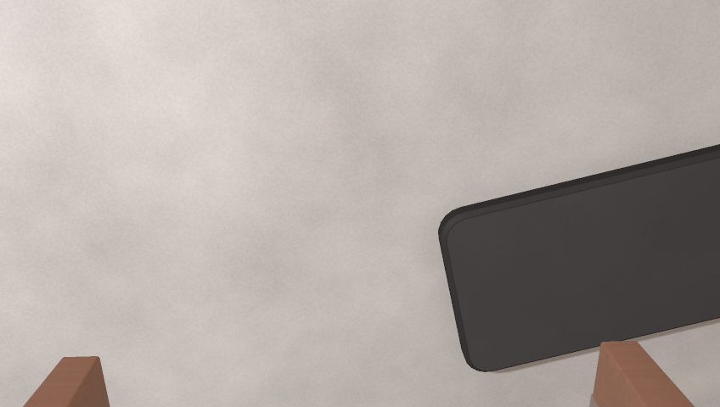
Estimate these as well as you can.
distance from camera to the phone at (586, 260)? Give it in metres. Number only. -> 0.220
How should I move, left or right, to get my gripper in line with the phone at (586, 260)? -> right
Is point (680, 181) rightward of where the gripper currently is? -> yep
